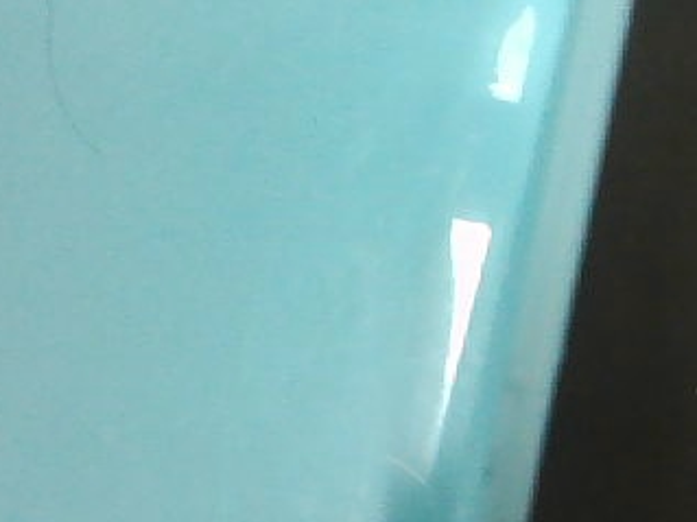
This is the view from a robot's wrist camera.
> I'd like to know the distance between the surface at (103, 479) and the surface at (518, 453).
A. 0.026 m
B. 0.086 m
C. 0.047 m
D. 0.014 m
B.
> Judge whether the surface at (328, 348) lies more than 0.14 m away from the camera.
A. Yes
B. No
A.
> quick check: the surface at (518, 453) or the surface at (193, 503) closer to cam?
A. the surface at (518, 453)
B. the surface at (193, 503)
A.
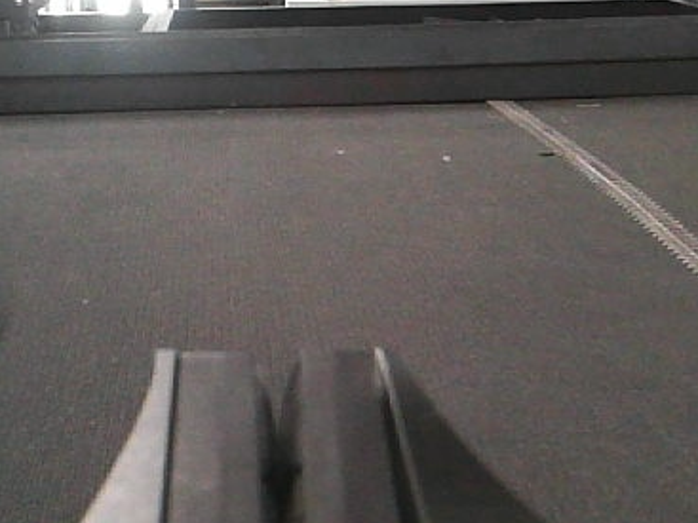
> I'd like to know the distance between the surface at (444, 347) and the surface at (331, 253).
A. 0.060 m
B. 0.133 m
B.
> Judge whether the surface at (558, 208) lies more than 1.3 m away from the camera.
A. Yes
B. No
B.
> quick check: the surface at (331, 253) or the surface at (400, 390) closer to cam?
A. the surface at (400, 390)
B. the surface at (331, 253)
A.
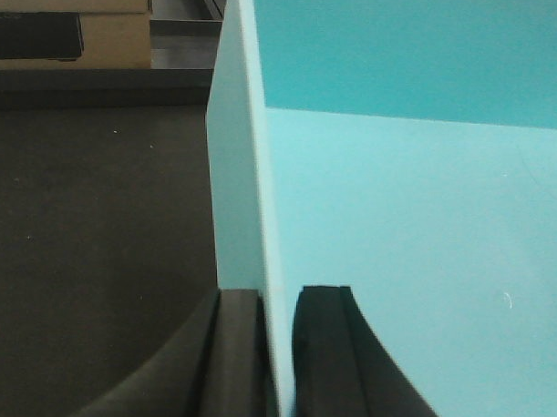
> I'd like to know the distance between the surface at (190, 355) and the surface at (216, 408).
0.011 m
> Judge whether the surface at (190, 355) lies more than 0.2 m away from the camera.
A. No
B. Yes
A.
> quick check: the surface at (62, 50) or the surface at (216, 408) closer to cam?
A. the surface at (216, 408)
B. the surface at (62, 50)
A.
